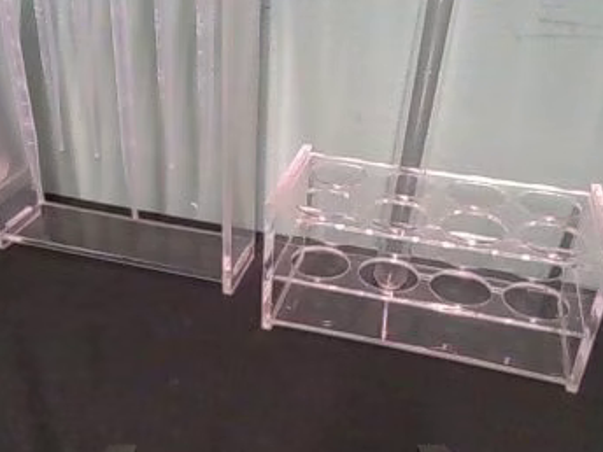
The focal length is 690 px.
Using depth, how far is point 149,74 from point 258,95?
around 69 millimeters
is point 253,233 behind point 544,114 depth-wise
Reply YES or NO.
YES
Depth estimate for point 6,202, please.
around 407 millimeters
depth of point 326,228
around 407 millimeters
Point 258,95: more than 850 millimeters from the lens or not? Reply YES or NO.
NO
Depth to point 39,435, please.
around 283 millimeters
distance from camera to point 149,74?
around 415 millimeters
